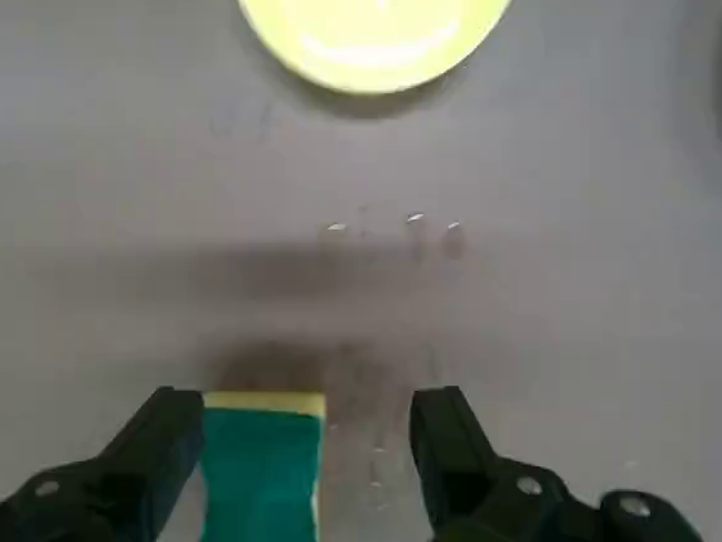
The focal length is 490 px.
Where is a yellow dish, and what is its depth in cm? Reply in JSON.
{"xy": [377, 1], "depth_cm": 23.6}
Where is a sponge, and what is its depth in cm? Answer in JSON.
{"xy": [261, 479], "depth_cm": 25.3}
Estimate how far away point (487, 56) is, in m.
0.246
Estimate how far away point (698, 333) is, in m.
0.266
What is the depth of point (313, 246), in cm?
26.2
